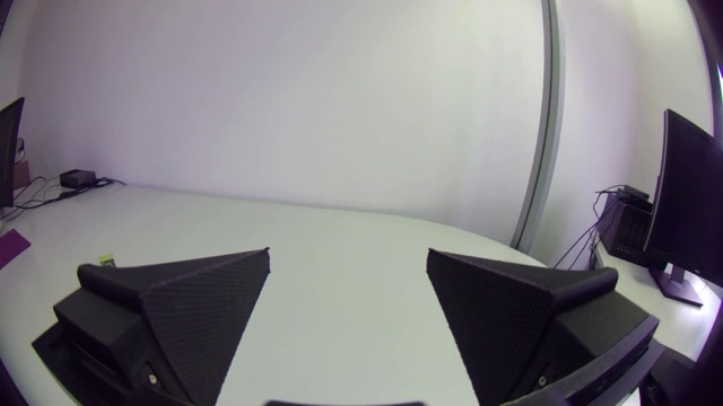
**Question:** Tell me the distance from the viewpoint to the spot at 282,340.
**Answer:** 29 centimeters.

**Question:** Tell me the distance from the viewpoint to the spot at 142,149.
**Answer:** 73 centimeters.

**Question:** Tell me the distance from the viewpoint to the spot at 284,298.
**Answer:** 38 centimeters.

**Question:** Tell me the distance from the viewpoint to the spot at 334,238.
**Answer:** 61 centimeters.

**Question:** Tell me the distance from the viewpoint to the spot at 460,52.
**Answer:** 68 centimeters.

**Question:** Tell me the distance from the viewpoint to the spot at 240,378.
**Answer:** 22 centimeters.

